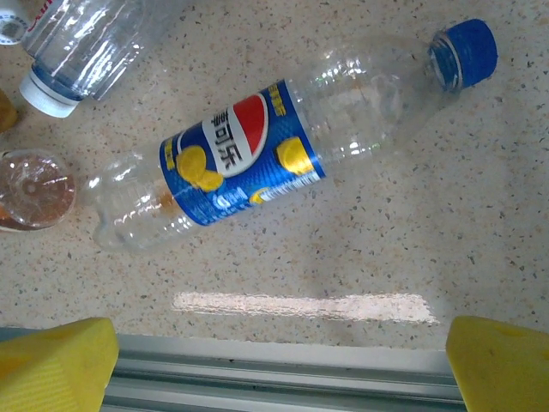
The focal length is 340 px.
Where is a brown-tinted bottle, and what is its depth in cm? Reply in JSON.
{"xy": [31, 188], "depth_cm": 23.0}
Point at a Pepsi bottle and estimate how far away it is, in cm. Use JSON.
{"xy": [249, 163], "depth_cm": 17.0}
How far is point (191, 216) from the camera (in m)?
0.184
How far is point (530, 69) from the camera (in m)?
0.184
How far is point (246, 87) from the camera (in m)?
0.222
